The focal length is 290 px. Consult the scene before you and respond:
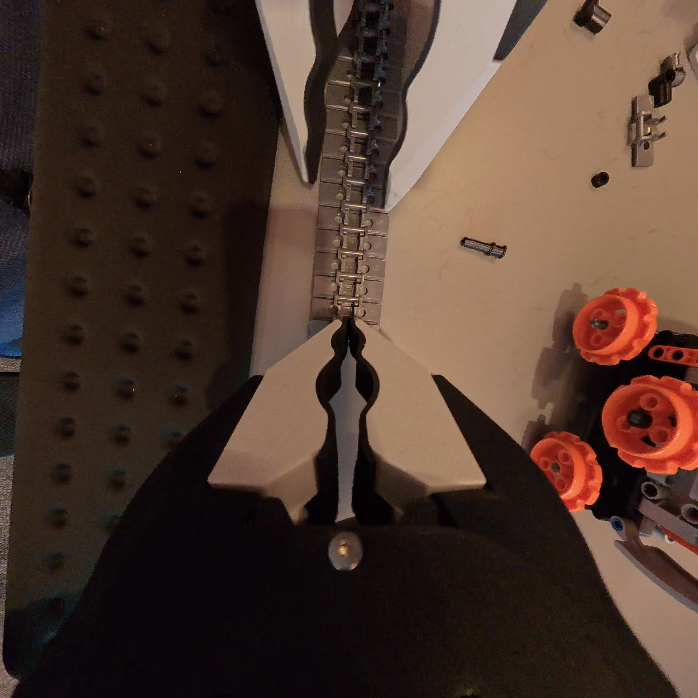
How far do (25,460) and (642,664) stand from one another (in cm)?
20.9

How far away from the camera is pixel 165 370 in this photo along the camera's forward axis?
0.14 metres

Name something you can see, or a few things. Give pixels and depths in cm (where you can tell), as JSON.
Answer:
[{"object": "dark perforated panel", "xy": [132, 264], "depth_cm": 13.1}, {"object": "chain", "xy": [353, 249]}, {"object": "dark pin", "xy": [483, 247], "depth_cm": 16.2}]

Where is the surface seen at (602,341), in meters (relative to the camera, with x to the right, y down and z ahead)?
(0.131, -0.004, 0.151)

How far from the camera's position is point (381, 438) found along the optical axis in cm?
7.4

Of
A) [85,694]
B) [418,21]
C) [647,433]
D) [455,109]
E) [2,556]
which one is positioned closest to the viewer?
[85,694]

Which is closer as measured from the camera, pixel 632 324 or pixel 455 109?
pixel 455 109

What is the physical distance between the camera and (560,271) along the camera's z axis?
0.570 ft

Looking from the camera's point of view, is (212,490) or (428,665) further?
(212,490)

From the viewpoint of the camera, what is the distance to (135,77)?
0.12m

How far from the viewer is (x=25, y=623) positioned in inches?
5.42

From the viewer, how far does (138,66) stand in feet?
0.41

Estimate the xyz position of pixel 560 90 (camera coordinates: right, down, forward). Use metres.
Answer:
(0.119, -0.146, 0.165)

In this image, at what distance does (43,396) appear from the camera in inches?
5.17

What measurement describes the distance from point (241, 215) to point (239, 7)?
0.285ft

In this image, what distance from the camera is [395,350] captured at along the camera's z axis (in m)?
0.11

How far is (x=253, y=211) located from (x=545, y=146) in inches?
6.59

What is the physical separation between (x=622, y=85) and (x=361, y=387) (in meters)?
0.23
